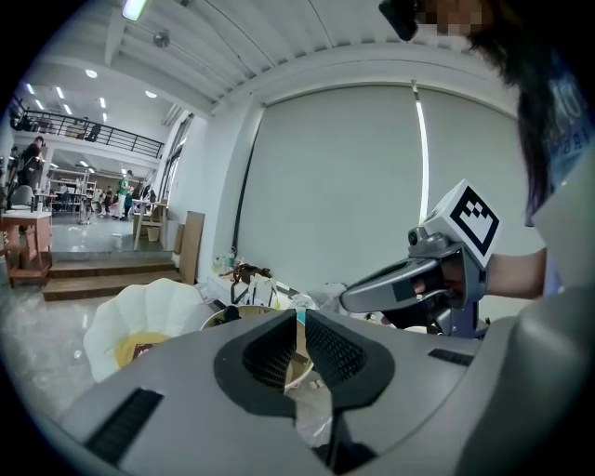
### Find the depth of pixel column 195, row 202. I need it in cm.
166.6

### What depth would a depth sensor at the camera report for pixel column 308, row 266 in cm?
112.2

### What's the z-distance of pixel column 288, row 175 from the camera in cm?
122.6

